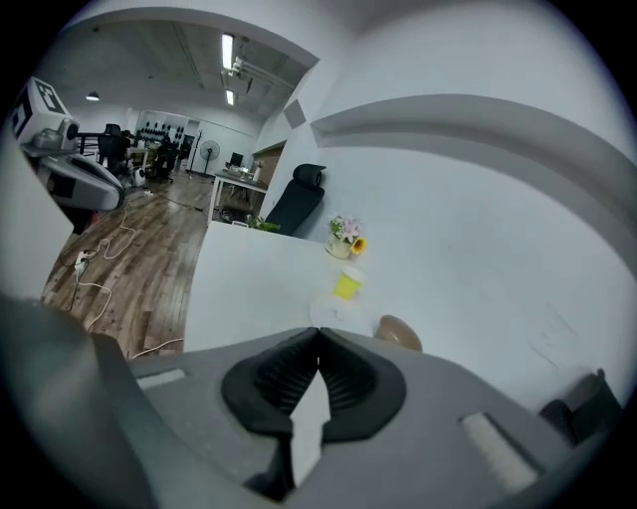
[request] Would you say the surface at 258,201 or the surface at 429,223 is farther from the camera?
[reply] That would be the surface at 258,201.
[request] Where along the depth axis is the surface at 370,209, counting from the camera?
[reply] Estimated at 26.6 in.
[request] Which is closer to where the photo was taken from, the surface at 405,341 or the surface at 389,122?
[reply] Looks like the surface at 405,341.
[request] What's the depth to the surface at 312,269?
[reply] I'd say 19.5 in.
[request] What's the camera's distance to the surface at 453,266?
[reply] It's 15.1 in away.
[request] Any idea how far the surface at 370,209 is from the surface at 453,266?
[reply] ~16.9 in
